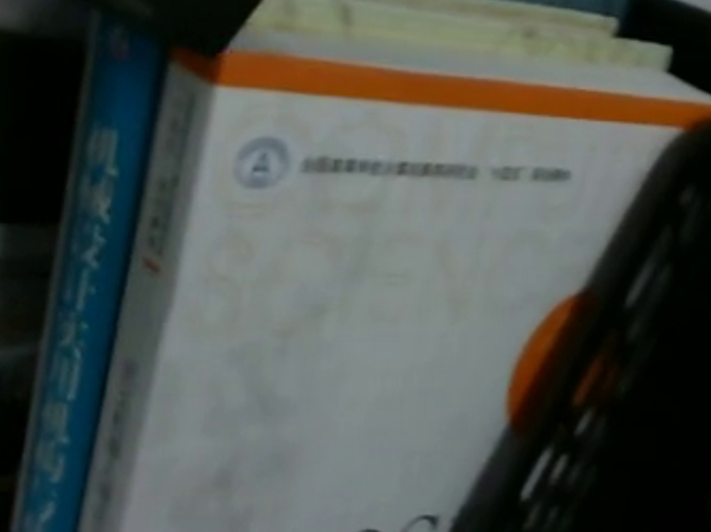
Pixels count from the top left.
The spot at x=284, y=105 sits 0.28 m from the camera.
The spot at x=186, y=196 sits 0.27 m from the camera.
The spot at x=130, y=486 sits 0.30 m from the camera.
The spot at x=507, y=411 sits 0.38 m from the camera.
